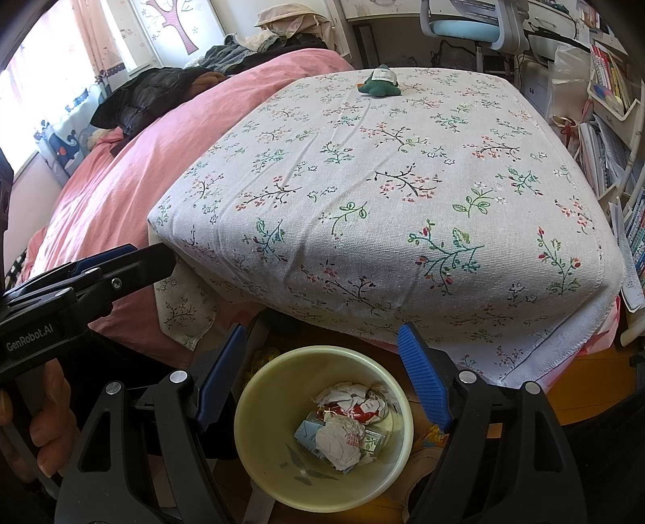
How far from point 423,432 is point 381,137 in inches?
18.87

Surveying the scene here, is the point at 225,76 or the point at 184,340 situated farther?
the point at 225,76

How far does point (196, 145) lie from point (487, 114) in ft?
1.43

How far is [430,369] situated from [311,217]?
125mm

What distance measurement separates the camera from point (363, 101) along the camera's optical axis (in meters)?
0.31

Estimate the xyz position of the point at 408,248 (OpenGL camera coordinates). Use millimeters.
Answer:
(51, 8, -140)

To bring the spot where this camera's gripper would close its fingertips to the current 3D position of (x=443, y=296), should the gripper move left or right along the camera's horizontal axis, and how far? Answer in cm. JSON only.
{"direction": "right", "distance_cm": 8.0}

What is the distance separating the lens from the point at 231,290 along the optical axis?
1.098 ft

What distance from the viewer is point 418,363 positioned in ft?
0.28

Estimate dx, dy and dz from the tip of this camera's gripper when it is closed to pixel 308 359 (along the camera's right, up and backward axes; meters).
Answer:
(-0.018, -0.091, -0.180)

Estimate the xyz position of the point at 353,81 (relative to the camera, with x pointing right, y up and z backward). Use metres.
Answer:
(0.062, 0.348, -0.384)

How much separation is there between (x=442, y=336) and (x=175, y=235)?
29.8cm

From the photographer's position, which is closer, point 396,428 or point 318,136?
point 318,136

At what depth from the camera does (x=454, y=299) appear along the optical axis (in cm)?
14.7

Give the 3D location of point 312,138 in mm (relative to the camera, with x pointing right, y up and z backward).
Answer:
(-10, 140, -257)

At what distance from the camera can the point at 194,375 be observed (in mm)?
73

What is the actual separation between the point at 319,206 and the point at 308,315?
0.15 m

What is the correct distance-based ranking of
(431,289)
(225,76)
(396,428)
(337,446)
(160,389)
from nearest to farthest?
1. (160,389)
2. (431,289)
3. (337,446)
4. (396,428)
5. (225,76)

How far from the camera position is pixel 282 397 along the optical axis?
0.34 m

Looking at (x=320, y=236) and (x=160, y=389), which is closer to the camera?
(x=160, y=389)

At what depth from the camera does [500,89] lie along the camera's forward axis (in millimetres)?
260

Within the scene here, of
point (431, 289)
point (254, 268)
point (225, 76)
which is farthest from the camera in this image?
point (225, 76)

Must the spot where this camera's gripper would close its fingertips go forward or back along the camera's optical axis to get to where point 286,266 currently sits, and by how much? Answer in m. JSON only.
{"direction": "forward", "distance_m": 0.064}

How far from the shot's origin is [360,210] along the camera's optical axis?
0.16 metres

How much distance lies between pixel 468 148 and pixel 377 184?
0.332ft

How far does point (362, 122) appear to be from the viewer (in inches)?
10.08

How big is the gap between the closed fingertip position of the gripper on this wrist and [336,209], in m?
0.08
